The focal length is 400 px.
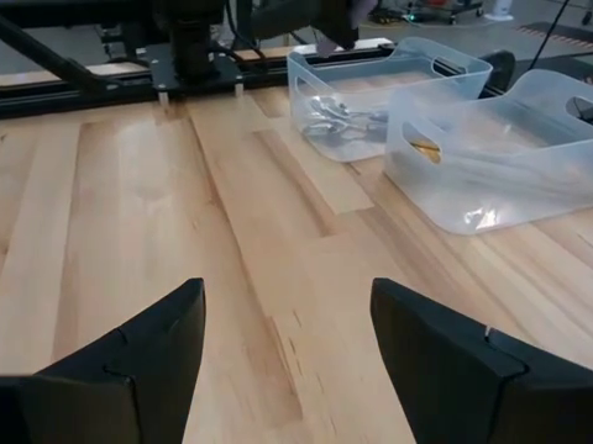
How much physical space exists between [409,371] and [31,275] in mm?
306

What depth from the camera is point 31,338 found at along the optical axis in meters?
0.25

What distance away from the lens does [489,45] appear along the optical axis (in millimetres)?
3412

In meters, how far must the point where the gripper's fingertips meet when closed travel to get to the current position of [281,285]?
0.19

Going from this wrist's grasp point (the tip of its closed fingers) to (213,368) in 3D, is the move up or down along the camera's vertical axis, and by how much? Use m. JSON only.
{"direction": "down", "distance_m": 0.072}

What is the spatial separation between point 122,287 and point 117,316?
2.6cm

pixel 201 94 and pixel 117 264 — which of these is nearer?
pixel 117 264

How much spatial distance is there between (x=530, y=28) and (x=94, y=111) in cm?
438.2

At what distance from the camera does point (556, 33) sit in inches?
143.47

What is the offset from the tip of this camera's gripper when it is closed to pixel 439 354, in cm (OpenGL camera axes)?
(2.7, -0.6, 3.1)

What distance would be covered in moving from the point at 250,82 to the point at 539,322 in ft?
1.51

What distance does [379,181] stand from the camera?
414 mm

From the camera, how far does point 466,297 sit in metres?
0.30

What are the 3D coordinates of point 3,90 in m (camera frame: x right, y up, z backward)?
(-0.402, 0.181, -0.510)

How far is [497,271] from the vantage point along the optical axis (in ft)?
1.07

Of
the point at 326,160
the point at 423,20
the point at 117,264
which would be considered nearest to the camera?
the point at 117,264

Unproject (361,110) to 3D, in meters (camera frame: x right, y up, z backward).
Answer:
(0.073, 0.129, -0.471)

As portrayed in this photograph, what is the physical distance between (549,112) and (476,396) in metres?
0.47

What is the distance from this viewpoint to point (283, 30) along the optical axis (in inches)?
12.15

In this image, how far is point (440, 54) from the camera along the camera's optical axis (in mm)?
516

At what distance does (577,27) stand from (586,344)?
456.7 cm

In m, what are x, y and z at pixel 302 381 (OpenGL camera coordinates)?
(0.003, -0.097, -0.244)

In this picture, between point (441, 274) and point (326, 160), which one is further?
point (326, 160)

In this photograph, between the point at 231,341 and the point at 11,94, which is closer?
the point at 231,341

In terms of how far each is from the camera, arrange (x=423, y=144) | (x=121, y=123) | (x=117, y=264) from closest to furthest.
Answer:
(x=117, y=264)
(x=423, y=144)
(x=121, y=123)

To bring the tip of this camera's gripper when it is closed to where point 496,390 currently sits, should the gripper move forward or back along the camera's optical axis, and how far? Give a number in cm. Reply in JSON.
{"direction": "back", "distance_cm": 4.5}

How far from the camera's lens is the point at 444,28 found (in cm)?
378.7
